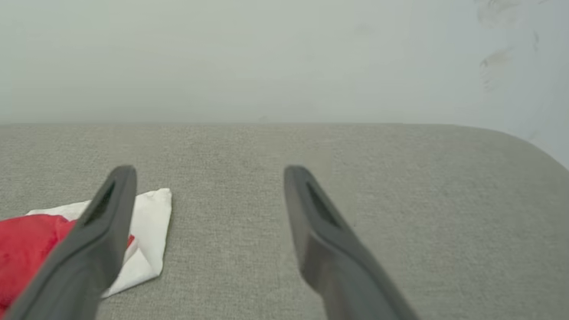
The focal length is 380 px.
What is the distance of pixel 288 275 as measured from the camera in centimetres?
27.9

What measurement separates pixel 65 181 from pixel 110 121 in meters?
0.311

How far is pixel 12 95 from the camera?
570 millimetres

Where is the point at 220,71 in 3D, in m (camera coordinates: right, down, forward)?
(-0.102, -0.144, 0.597)

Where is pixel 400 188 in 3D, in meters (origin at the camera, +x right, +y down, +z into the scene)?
(0.107, 0.027, 0.381)

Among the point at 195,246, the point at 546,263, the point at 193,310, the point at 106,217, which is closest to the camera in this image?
the point at 106,217

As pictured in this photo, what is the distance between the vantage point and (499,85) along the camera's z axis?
668mm

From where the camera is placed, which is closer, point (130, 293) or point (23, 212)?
point (130, 293)

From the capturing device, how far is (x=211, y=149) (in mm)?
406

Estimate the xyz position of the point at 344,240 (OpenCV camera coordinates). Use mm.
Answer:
(13, 17, 85)

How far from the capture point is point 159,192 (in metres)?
0.326

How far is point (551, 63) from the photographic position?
657 mm

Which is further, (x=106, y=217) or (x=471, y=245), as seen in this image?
(x=471, y=245)

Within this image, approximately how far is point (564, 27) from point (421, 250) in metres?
0.509

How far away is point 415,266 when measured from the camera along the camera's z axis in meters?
0.304

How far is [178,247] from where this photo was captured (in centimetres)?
28.5

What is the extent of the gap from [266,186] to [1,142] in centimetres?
32.6

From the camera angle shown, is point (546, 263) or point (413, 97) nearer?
point (546, 263)

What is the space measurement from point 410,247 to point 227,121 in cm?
40.6

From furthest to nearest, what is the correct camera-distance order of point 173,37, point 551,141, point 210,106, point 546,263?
point 551,141
point 210,106
point 173,37
point 546,263

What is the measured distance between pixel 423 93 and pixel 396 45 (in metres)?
0.100

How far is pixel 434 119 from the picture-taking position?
2.270ft

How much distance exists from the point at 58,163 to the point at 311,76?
15.96 inches
